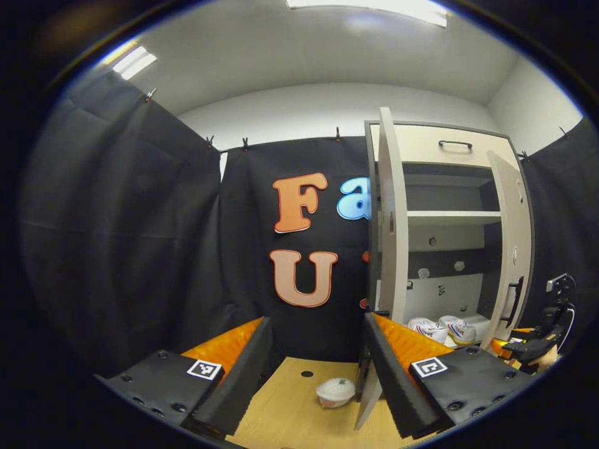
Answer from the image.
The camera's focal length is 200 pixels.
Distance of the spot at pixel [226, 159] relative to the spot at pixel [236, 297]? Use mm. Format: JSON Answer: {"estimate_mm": 900}
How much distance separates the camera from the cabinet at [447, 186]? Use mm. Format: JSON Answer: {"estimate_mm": 649}
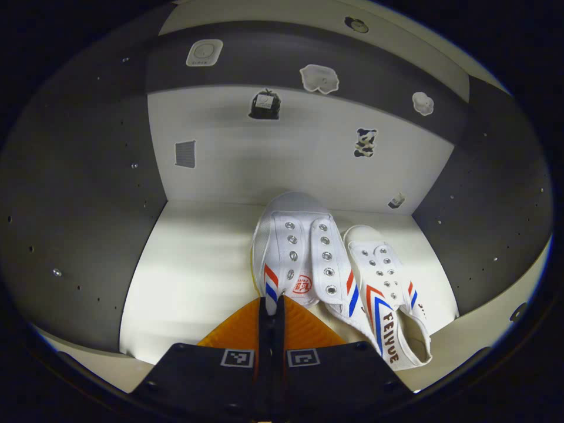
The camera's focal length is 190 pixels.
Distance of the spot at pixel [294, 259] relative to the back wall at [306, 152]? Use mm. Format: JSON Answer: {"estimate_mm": 145}
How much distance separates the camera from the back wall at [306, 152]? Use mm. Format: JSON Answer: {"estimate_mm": 222}
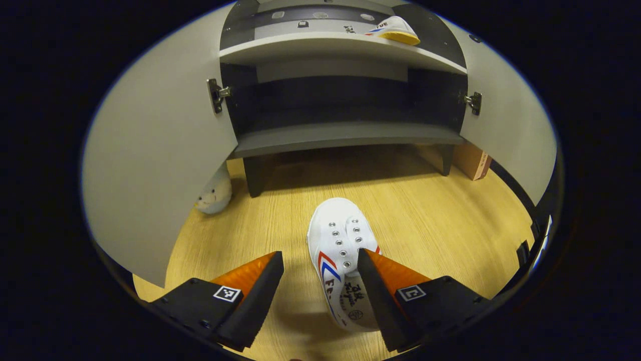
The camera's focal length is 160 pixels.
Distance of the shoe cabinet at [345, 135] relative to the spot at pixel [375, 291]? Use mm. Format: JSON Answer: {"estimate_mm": 241}
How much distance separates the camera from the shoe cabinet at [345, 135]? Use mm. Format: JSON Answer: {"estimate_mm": 251}
